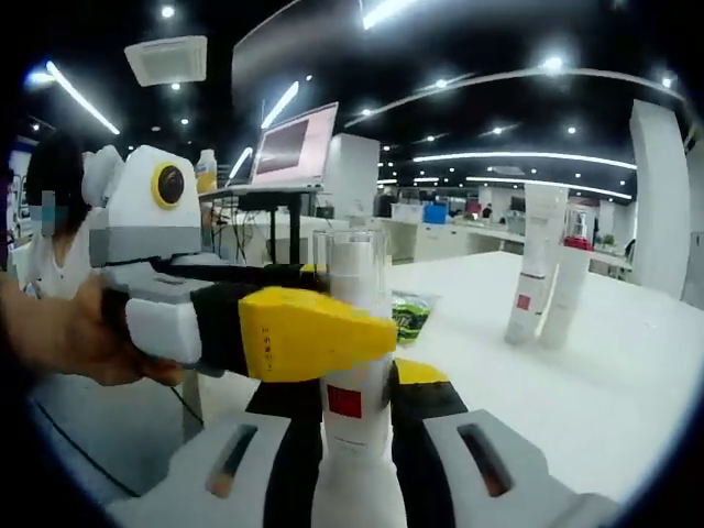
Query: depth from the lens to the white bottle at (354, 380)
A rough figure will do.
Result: 3 in
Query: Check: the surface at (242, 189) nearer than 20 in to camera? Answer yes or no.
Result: Yes
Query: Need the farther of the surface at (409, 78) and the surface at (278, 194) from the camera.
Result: The surface at (409, 78)
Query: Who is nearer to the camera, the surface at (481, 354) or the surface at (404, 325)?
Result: The surface at (481, 354)
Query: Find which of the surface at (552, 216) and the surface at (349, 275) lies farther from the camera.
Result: The surface at (552, 216)
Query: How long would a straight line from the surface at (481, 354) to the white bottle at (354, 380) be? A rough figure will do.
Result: 8 in
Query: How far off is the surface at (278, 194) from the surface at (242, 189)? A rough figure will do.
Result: 6 in
